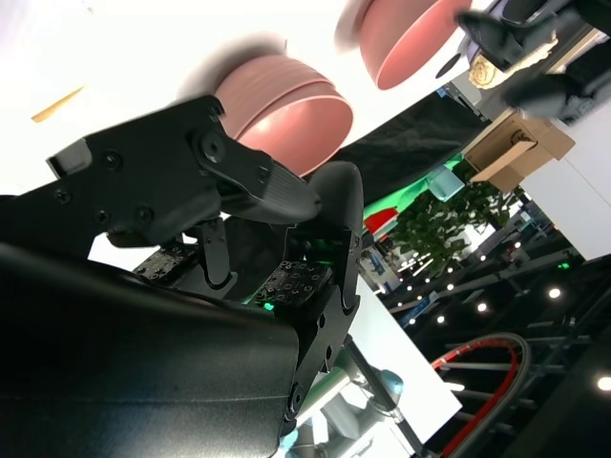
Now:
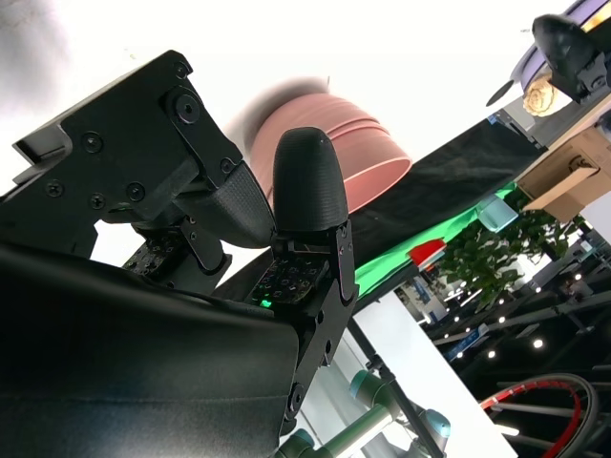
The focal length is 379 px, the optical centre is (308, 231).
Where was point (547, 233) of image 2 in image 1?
[491, 204]
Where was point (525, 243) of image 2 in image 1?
[472, 214]
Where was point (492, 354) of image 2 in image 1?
[441, 319]
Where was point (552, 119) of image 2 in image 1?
[496, 94]
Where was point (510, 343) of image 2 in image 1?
[457, 308]
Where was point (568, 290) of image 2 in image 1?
[509, 257]
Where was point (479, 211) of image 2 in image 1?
[429, 181]
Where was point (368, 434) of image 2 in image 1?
[326, 395]
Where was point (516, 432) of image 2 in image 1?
[461, 388]
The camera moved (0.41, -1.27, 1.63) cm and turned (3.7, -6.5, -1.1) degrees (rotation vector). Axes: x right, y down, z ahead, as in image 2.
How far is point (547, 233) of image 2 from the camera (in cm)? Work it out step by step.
Match in image 1: (491, 204)
Lens distortion: small
Without the rotation = (491, 204) rotated by (-3.7, 6.5, 1.1) degrees = (547, 232)
Parallax in y = 232 - 233 = -1 px, too small to triangulate
Depth ≈ 380.5 cm
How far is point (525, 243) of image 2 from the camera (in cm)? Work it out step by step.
Match in image 1: (472, 214)
Lens distortion: small
Without the rotation = (472, 214) rotated by (-3.7, 6.5, 1.1) degrees = (526, 242)
Parallax in x = 526 - 525 = 1 px, too small to triangulate
Depth ≈ 379.1 cm
